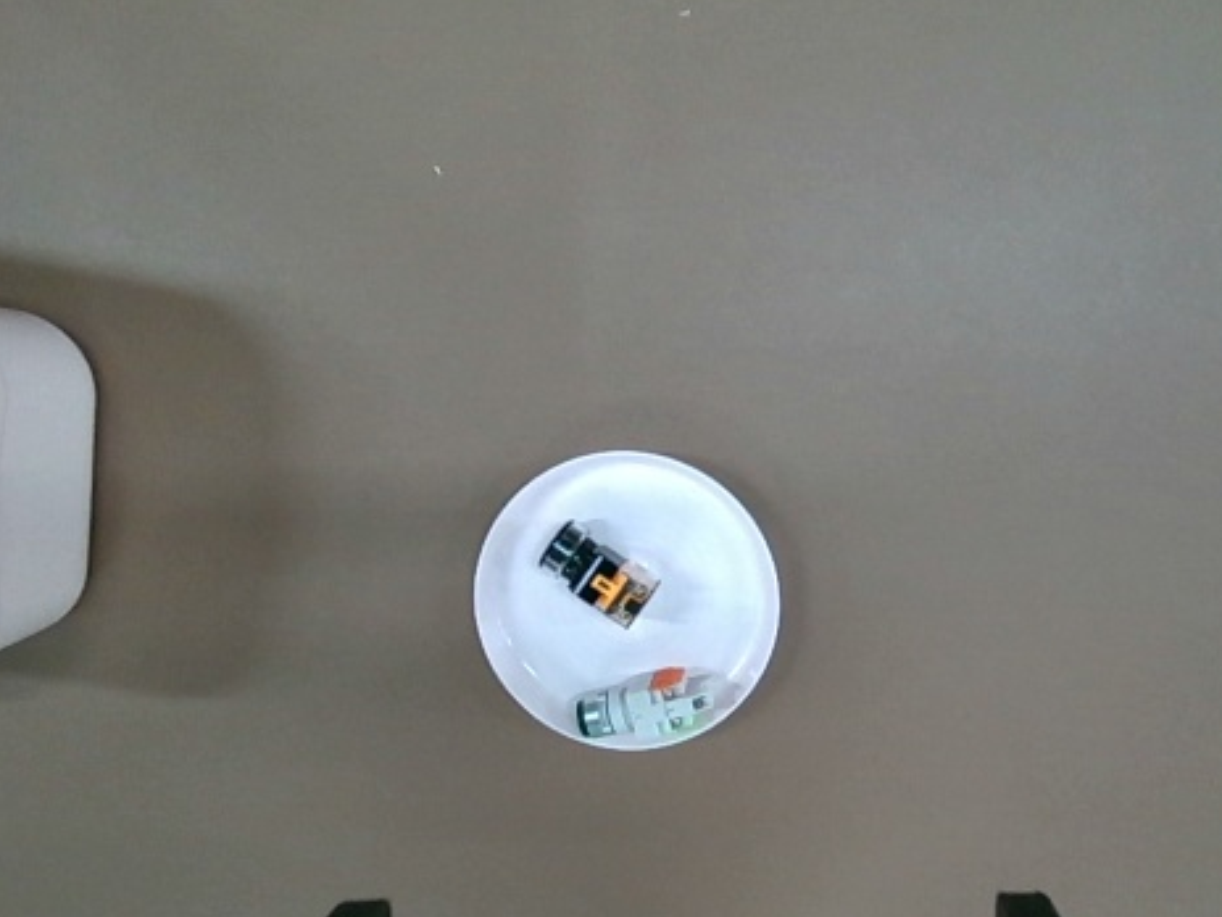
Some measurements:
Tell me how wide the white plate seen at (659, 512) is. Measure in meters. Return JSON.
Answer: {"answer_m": 0.182}
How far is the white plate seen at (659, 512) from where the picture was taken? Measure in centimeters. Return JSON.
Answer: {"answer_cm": 61.3}
